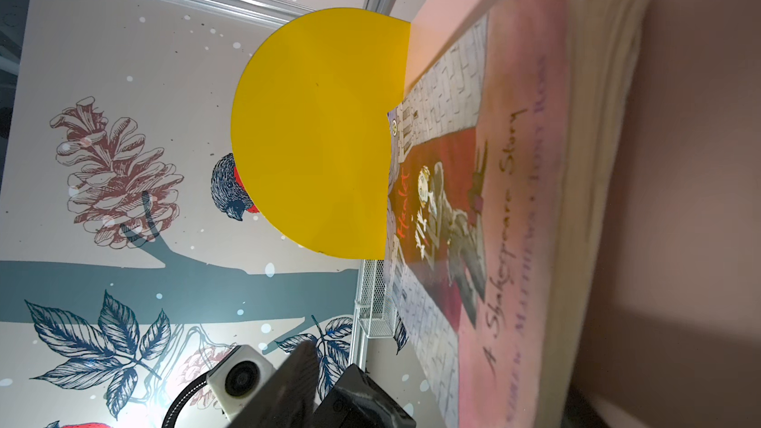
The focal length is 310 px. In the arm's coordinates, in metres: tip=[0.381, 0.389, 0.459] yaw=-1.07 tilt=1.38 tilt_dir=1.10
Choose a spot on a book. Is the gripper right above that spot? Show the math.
Book: pixel (506, 123)
Going straight down, the gripper lands at: (467, 354)
Error right in the picture ≈ 0.042 m
Error up in the picture ≈ 0.056 m
Picture right, in the arm's axes = (cos(yaw), sin(yaw)) = (cos(-1.07), sin(-1.07)) = (0.480, -0.877)
Picture up, in the arm's axes = (-sin(yaw), cos(yaw)) = (0.877, 0.480)
Move = error right × picture right + error up × picture up = 0.042 × (0.480, -0.877) + 0.056 × (0.877, 0.480) = (0.069, -0.010) m
Goal = tip + move = (0.381, 0.389) + (0.069, -0.010) = (0.450, 0.379) m
Distance to move = √(0.069² + (-0.010)²) = 0.070 m
Lined up (within 0.02 m)? 0.070 ≥ 0.02, so no
